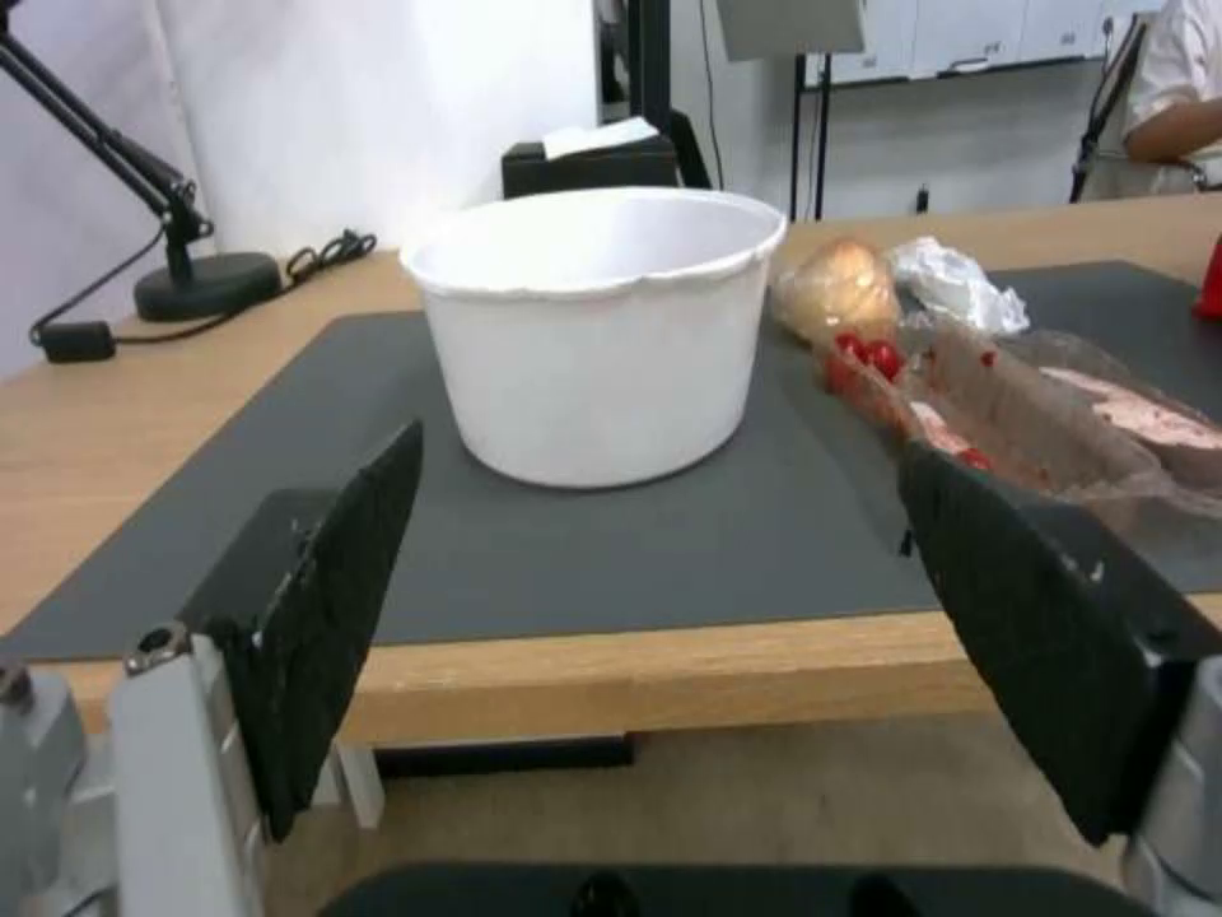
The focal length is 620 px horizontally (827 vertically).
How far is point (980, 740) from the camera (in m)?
1.216
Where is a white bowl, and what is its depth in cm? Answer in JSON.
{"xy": [596, 313], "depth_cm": 30.8}
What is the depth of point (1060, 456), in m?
0.324
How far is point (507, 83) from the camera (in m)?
0.821
